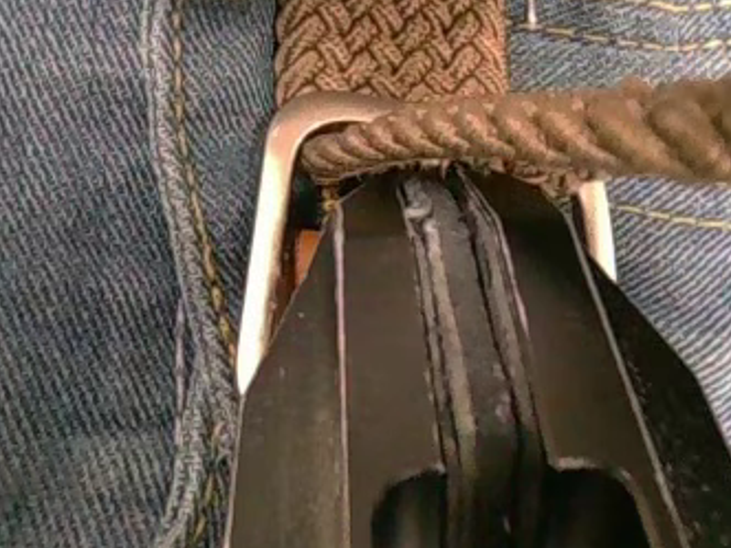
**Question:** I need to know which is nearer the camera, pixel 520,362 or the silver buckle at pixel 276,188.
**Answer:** pixel 520,362

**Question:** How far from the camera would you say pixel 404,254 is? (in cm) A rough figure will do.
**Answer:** 7 centimetres

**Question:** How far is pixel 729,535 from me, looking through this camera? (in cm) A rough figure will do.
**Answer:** 6 centimetres

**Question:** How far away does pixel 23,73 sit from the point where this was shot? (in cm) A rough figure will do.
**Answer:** 10 centimetres

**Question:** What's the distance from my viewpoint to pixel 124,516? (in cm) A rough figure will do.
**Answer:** 10 centimetres

